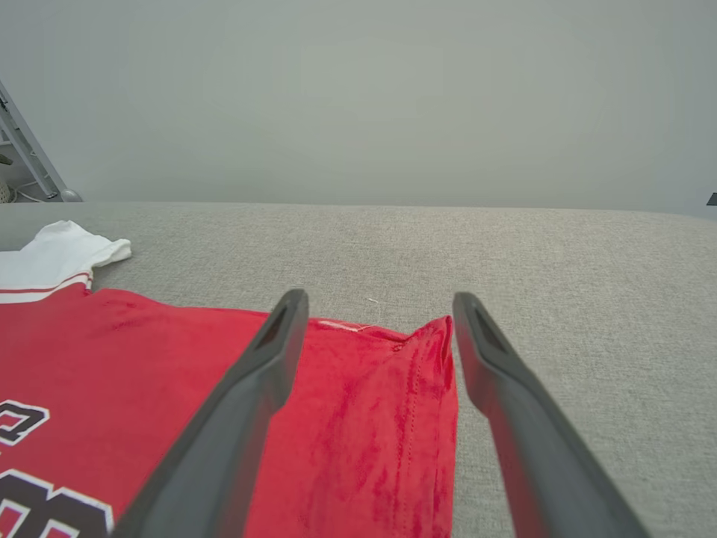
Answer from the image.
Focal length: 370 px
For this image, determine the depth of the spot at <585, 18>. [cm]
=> 39.1cm
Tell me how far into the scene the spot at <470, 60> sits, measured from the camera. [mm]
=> 442mm
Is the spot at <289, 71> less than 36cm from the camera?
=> No
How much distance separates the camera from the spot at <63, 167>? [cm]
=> 72.4cm
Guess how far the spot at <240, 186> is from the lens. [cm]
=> 64.9cm
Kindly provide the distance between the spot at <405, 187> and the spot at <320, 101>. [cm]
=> 17.6cm
